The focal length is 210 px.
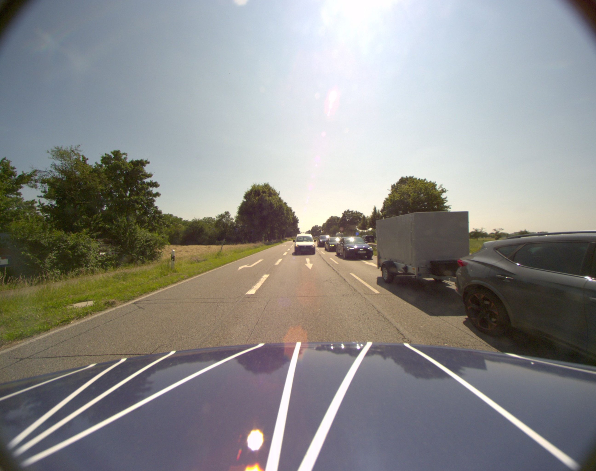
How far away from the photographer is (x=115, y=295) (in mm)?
6199

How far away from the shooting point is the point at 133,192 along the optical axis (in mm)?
20374

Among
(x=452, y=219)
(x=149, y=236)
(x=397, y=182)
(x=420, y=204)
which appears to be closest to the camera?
(x=452, y=219)

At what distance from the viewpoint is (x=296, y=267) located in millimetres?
11232

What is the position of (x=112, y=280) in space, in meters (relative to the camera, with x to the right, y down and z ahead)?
(-7.29, 1.69, 8.19)

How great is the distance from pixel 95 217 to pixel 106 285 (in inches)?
524

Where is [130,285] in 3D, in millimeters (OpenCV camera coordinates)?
(-6232, 1779, 7742)

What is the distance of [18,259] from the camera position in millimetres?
10485

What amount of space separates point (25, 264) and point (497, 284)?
1834cm

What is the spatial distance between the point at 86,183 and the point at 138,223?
4.99 m

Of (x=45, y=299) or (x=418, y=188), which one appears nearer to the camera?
(x=45, y=299)

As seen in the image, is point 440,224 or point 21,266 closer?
point 440,224

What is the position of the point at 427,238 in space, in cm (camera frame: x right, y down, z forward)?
(319, 3, 520)

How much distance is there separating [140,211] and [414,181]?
40.5 metres

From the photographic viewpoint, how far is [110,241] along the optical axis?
16610 mm

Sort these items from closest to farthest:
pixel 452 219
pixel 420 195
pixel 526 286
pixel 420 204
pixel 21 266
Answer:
pixel 526 286, pixel 452 219, pixel 21 266, pixel 420 195, pixel 420 204

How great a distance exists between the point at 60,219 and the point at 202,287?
20.9 meters

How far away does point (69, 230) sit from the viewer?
752 inches

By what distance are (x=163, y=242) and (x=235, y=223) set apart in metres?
51.3

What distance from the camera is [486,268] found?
3.25 metres

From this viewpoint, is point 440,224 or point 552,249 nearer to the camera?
point 552,249

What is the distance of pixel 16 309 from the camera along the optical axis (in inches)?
213

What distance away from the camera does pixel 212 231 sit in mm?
69346
